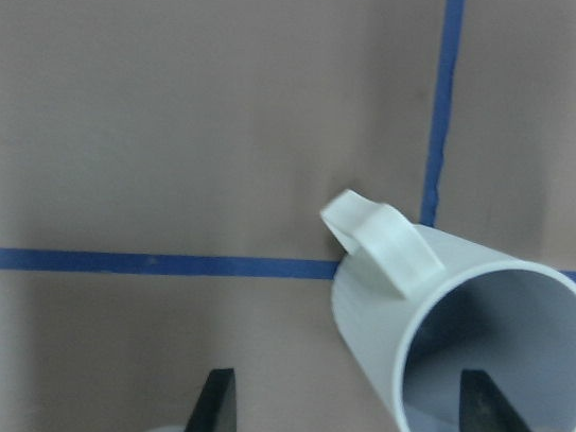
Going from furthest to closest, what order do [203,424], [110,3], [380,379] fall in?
[110,3] → [380,379] → [203,424]

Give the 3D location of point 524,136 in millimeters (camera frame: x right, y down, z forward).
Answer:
(126, -43, 258)

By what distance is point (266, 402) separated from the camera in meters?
0.260

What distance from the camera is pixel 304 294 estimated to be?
0.830ft

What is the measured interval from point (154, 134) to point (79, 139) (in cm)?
3.3

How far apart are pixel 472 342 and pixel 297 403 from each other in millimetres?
97

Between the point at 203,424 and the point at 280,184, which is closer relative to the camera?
the point at 203,424

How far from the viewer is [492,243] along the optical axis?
26.5 cm

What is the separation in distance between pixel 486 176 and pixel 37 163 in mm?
220

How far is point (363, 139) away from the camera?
0.245 metres

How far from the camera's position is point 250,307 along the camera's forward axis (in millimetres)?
250

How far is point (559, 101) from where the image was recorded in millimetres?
258

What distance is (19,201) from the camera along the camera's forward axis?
8.85 inches

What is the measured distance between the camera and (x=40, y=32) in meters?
0.215

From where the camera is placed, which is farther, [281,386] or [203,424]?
[281,386]

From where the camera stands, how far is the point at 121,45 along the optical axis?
0.723 ft

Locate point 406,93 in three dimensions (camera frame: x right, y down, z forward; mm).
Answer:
(59, -61, 244)

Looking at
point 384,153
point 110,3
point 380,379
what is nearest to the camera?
point 380,379

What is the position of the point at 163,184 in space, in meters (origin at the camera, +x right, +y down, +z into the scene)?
(-0.058, -0.015, 0.233)

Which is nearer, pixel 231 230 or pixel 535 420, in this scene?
pixel 535 420

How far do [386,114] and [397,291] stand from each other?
0.104 m

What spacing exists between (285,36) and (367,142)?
6.4 centimetres

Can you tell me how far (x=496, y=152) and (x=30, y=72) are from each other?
22.8cm
